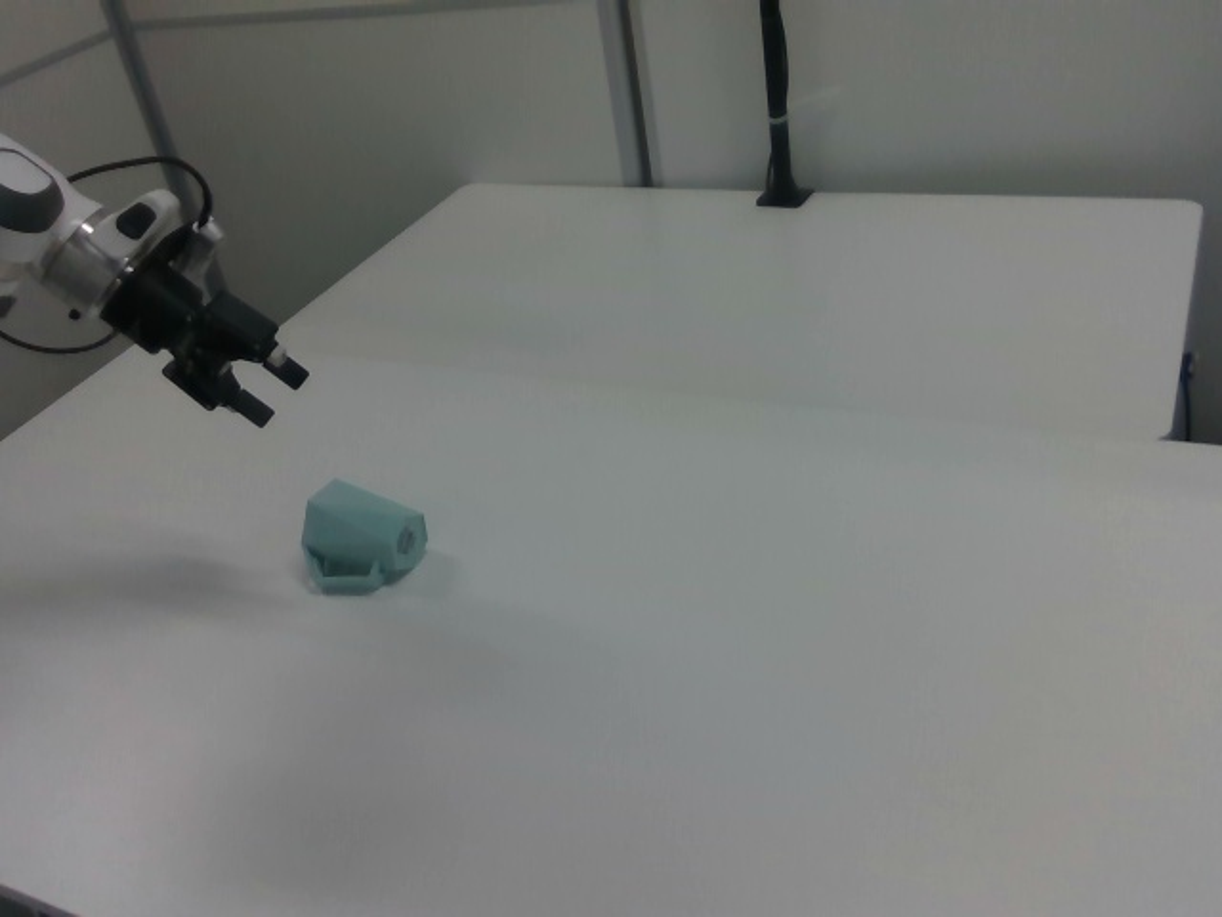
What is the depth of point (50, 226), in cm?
93.3
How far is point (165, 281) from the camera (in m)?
1.024
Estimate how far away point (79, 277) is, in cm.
99.5
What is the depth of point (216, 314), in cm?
100.6
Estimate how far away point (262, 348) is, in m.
1.029
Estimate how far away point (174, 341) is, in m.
1.062
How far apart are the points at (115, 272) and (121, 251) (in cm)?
1.9
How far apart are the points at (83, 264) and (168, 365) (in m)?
0.136
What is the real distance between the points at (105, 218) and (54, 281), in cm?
7.0
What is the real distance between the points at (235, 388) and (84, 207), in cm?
21.0
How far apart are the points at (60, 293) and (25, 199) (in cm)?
12.1
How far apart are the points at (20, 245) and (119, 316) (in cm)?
12.1
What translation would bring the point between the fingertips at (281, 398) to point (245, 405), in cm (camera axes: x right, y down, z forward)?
-4.1, 0.6, 2.3
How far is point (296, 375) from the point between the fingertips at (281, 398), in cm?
4.9
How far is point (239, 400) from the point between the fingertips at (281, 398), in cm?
5.1
